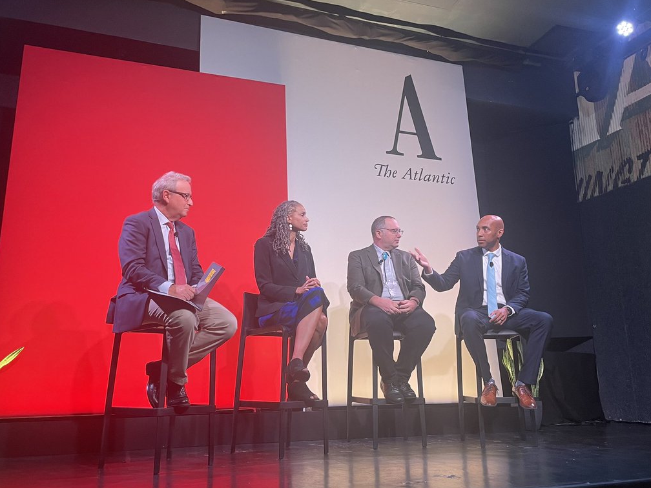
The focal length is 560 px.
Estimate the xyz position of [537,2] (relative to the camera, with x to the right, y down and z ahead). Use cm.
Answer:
(184, -211, 492)

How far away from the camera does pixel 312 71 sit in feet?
15.7

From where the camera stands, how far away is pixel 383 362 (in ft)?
11.6

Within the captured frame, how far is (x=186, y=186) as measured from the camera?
3243 mm

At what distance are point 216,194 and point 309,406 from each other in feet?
5.88

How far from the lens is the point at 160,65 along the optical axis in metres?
4.59

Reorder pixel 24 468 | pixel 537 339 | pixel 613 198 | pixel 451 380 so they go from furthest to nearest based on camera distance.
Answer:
pixel 613 198 → pixel 451 380 → pixel 537 339 → pixel 24 468

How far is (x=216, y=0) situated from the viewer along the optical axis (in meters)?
4.42

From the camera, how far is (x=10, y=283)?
3.54 m

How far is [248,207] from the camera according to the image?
4224mm

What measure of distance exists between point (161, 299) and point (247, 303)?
763 mm

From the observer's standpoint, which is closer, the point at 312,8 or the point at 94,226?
the point at 94,226

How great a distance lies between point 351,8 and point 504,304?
2.85 meters

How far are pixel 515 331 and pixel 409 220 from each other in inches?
54.2

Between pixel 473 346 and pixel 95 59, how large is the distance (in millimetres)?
3363

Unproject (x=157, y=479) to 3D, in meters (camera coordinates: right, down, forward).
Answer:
(-0.70, 0.98, 2.35)

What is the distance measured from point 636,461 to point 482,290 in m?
1.55

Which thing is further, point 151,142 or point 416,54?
point 416,54

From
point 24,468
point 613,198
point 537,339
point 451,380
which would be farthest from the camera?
point 613,198

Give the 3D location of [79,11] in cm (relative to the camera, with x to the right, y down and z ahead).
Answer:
(-185, -175, 424)

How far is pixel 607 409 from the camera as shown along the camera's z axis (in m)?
5.28

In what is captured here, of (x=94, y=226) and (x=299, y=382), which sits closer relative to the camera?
(x=299, y=382)

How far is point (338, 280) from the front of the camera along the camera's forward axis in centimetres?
440
